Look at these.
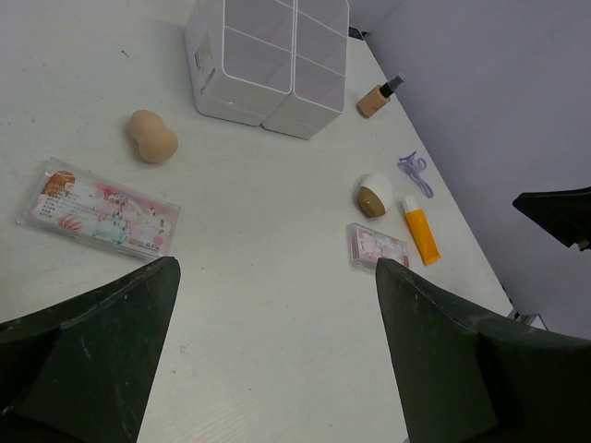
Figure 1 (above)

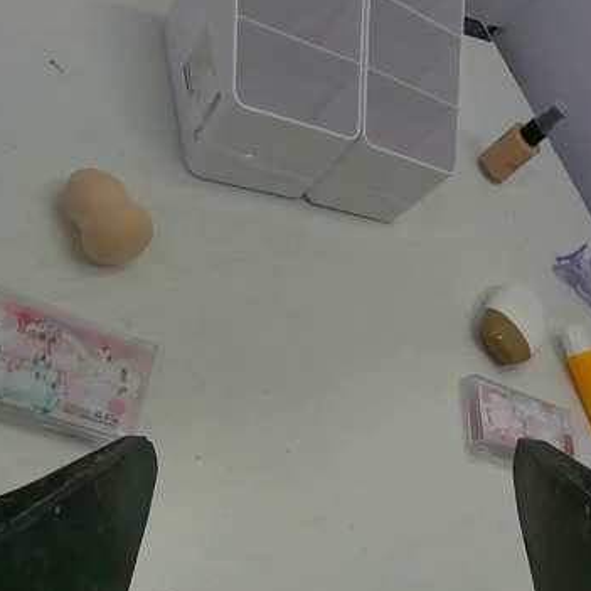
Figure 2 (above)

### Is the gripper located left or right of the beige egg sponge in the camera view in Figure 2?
right

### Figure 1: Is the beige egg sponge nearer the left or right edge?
left

